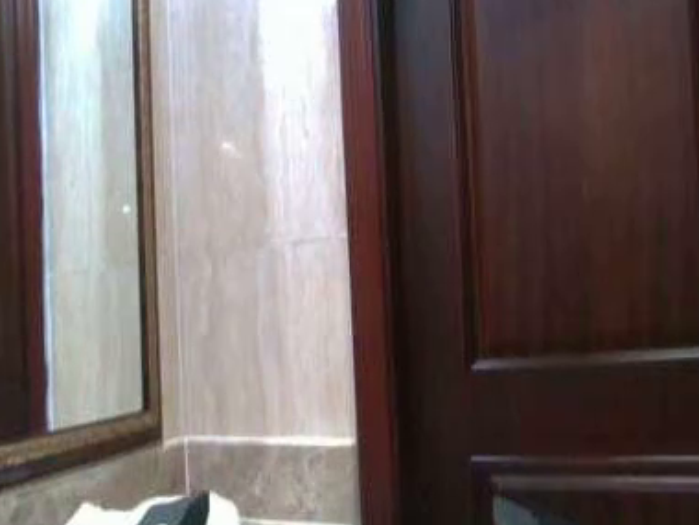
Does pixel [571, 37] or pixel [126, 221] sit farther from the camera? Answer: It's pixel [126, 221].
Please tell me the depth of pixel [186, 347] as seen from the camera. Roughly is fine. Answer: 124 centimeters from the camera.
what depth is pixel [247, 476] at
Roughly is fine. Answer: 116 centimeters.
